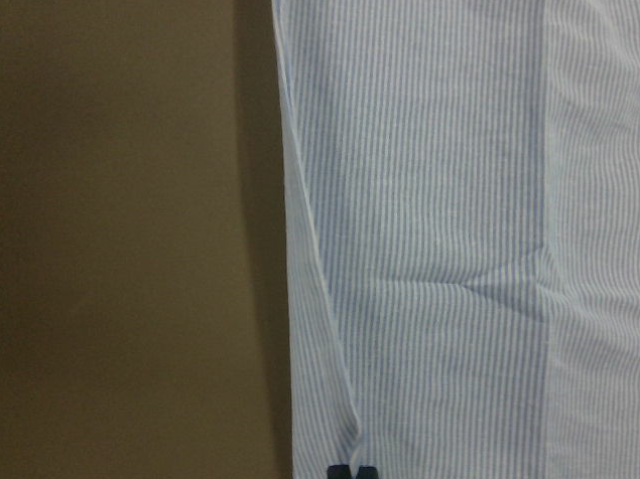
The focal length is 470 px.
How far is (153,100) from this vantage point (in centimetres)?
18.2

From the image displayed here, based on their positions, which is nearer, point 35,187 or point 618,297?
point 35,187

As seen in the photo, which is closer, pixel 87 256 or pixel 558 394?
pixel 87 256

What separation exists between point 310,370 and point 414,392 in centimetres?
4.3

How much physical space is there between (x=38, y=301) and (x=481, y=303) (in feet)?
0.552

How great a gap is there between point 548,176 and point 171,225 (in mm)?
157

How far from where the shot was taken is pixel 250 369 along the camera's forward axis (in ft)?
0.580

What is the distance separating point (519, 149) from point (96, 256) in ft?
0.583

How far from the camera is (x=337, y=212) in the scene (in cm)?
18.7

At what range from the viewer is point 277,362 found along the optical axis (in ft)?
0.586

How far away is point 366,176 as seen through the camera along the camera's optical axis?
0.629ft

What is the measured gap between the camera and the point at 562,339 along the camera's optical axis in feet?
0.640

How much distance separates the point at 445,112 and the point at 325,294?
0.093 meters

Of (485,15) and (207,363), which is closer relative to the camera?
(207,363)

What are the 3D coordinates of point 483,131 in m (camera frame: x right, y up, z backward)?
(0.070, 0.047, -0.202)

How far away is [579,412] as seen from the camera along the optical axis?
0.195m

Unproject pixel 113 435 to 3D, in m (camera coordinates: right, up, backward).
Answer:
(-0.074, -0.070, -0.167)

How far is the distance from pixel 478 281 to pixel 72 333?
0.515 ft

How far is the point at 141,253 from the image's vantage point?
0.575ft

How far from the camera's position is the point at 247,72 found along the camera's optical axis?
18.8cm

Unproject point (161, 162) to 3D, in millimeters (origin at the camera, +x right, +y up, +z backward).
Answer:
(-61, 30, -180)
